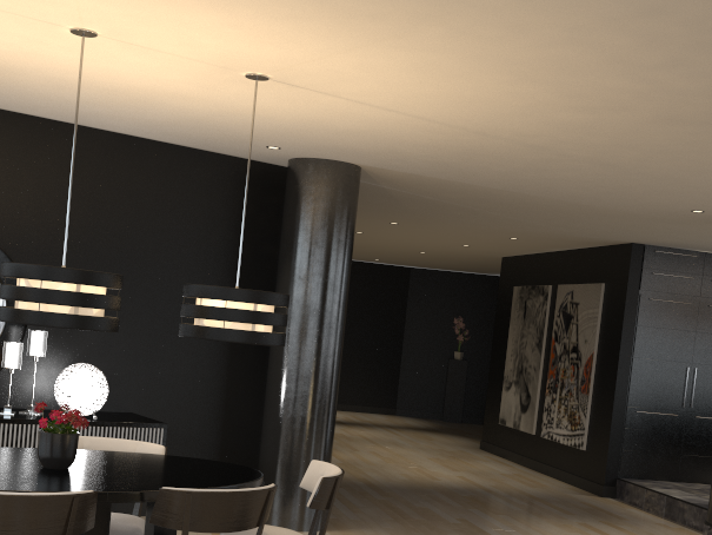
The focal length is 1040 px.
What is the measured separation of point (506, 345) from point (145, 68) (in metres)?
9.58

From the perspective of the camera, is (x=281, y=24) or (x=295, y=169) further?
(x=295, y=169)

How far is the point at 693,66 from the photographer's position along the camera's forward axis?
4.35m

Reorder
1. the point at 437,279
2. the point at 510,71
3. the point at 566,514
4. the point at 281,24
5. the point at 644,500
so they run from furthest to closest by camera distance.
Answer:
the point at 437,279
the point at 644,500
the point at 566,514
the point at 510,71
the point at 281,24

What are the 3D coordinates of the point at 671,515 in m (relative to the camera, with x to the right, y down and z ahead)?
(3.06, 2.40, 9.93)

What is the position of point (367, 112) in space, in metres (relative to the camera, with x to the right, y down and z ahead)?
(0.06, -0.85, 5.89)

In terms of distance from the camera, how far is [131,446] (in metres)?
5.62

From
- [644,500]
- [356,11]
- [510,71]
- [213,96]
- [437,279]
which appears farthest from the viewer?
[437,279]

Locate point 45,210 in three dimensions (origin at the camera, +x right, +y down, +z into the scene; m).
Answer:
(-2.11, -0.38, 7.11)

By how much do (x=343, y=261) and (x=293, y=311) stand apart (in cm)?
53

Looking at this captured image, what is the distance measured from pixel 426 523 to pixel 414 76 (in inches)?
179

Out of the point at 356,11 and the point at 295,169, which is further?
the point at 295,169

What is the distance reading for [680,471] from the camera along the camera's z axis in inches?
441

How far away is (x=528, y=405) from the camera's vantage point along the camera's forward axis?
43.1ft

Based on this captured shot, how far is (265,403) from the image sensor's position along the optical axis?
7.76 meters

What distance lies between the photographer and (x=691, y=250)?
11314mm

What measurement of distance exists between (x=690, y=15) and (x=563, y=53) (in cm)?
69

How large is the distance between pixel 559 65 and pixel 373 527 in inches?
180

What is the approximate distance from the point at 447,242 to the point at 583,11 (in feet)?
31.4

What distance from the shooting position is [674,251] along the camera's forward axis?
11.3 meters

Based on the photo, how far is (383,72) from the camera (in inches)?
195

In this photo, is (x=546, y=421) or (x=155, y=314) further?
(x=546, y=421)

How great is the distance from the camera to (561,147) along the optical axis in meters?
6.35
